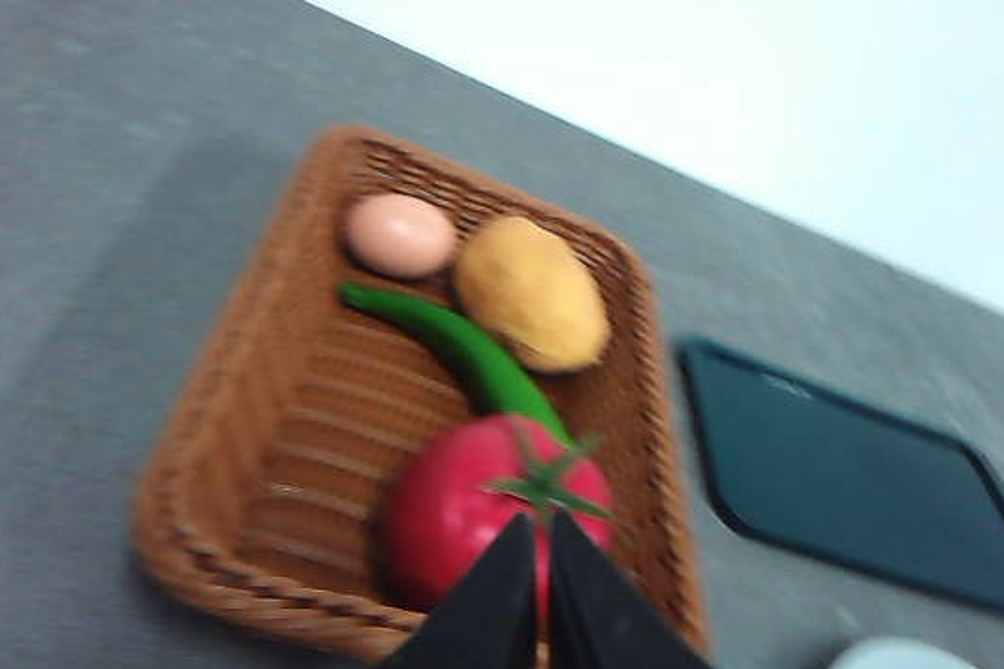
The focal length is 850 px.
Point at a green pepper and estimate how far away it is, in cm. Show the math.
Pixel: (463, 348)
Opposite edges: (451, 373), (484, 332)
Size in the image = sqrt((484 - 451)**2 + (373 - 332)**2) = 53 px
Actual size ~ 2.6 cm
Depth = focal length * actual size / size in the image = 850 * 2.6 / 53 = 41.7 cm
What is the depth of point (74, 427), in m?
0.319
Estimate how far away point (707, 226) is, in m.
0.742
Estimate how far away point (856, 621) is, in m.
0.452
